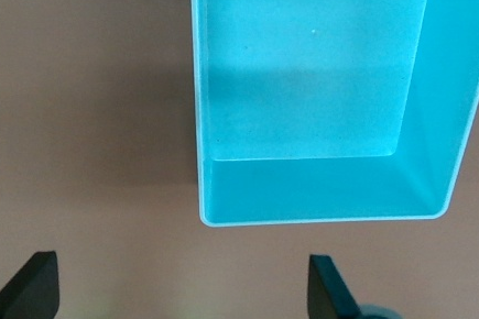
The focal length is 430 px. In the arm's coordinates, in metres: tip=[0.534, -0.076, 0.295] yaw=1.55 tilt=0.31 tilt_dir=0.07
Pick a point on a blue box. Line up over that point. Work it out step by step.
Blue box: at (476, 76)
Spot straight below the gripper: (192, 48)
Offset right in the image ≈ 0.238 m
Offset up in the image ≈ 0.001 m
Image right, in the arm's axes = (cos(yaw), sin(yaw)) = (cos(1.55), sin(1.55)) = (0.021, 1.000)
Image up, in the arm's axes = (-sin(yaw), cos(yaw)) = (-1.000, 0.021)
Move = offset right · image right + offset up · image up = 0.238 · (0.021, 1.000) + 0.001 · (-1.000, 0.021) = (0.004, 0.238) m
New position = tip + move = (0.534, -0.076) + (0.004, 0.238) = (0.538, 0.162) m
Length of the move = √(0.004² + 0.238²) = 0.238 m
Lined up before moving (within 0.02 m)? 0.238 ≥ 0.02, so no
